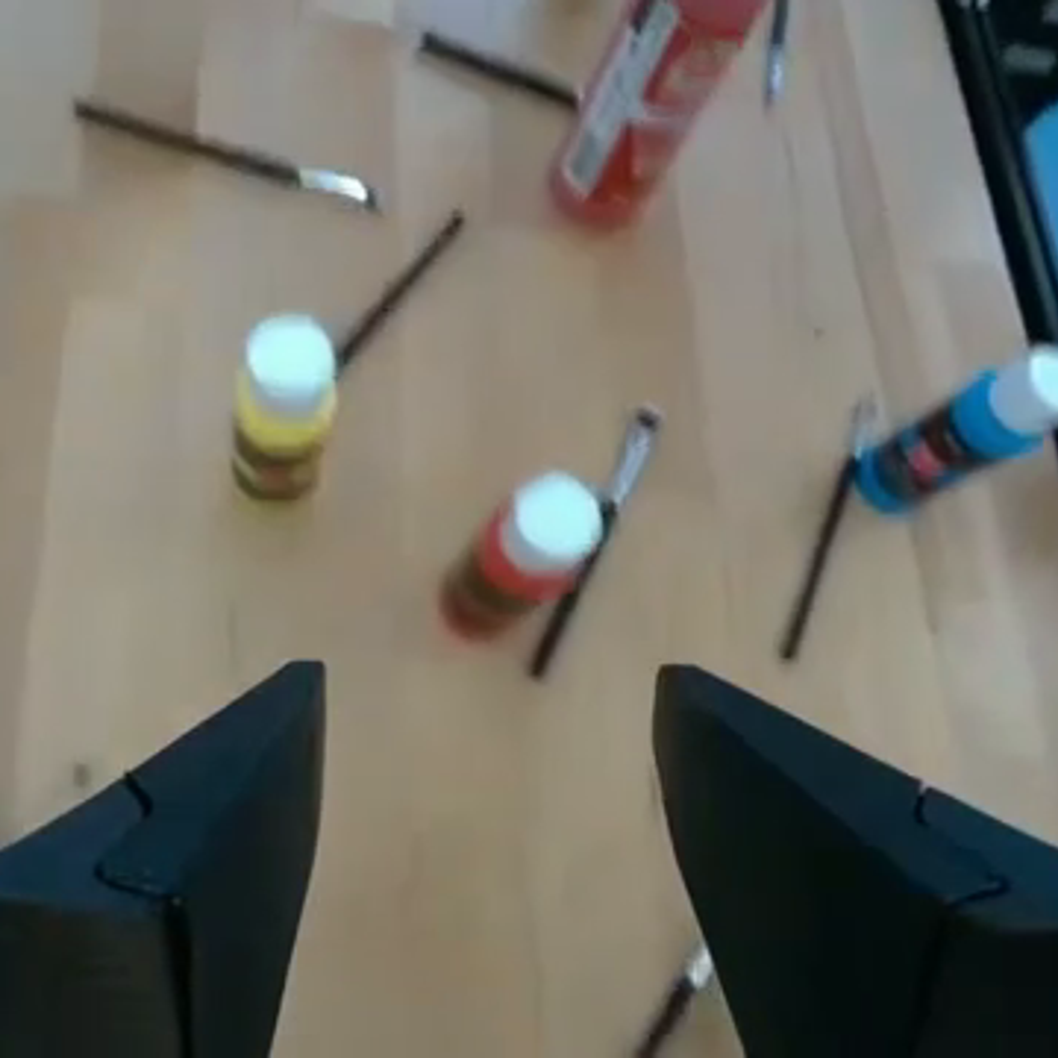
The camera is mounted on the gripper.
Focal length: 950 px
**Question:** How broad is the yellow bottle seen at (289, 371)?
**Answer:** 31 mm

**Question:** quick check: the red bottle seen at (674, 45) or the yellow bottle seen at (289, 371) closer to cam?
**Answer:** The yellow bottle

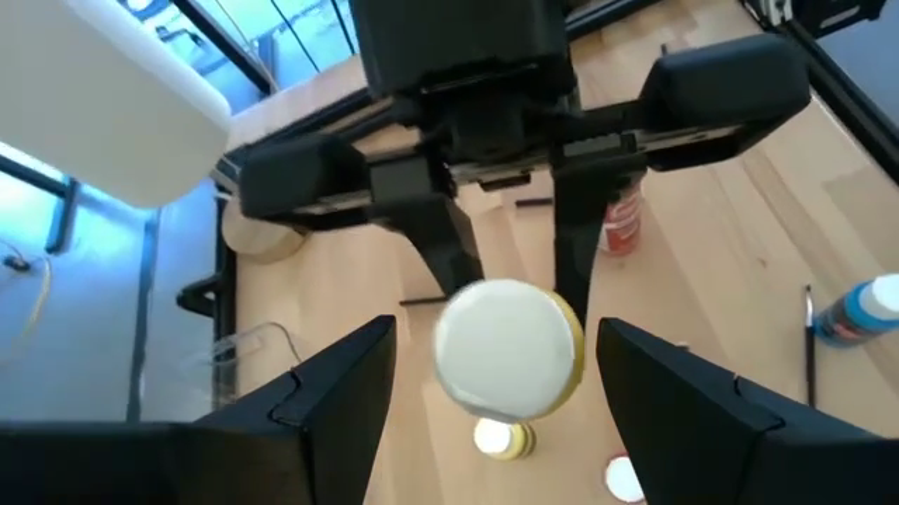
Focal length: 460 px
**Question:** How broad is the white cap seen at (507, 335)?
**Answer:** 27 mm

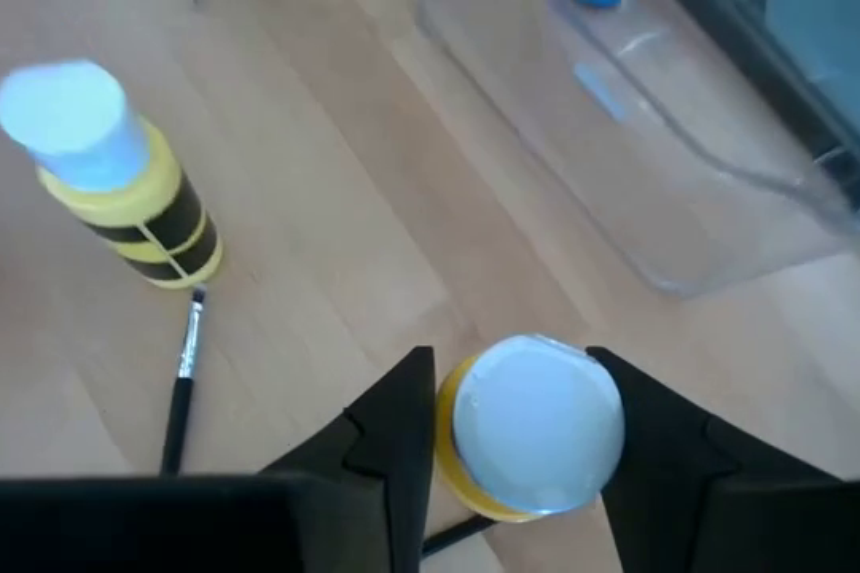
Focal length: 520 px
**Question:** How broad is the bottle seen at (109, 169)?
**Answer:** 33 mm

